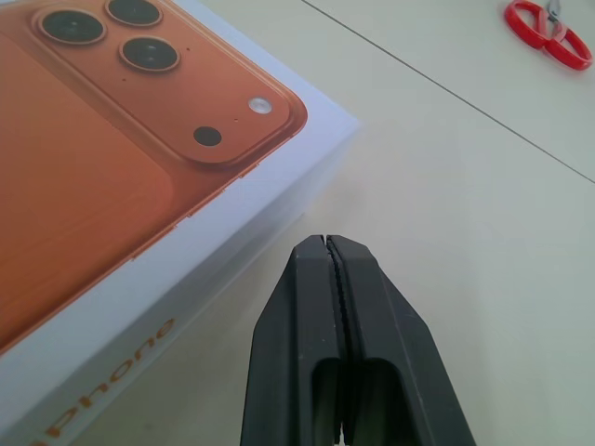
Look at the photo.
[INFO] point 131,206 distance from viewpoint: 7.9 cm
[INFO] point 72,217 observed depth: 7.4 cm
[INFO] distance camera to point 236,237: 8.7 cm
[INFO] range to point 45,302: 6.6 cm
[INFO] depth at point 329,29: 22.7 cm
